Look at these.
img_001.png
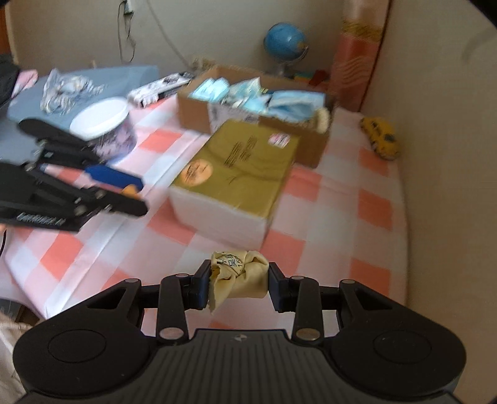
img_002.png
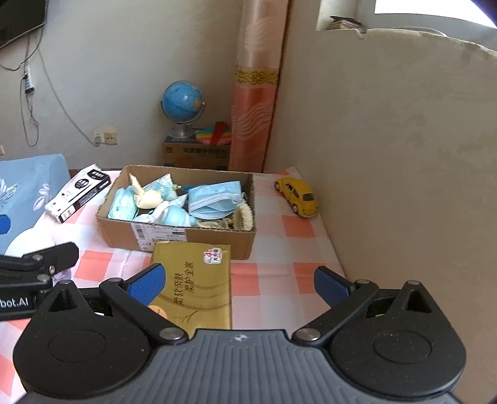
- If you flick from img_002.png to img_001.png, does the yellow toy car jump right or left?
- right
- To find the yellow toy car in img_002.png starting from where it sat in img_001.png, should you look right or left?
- left
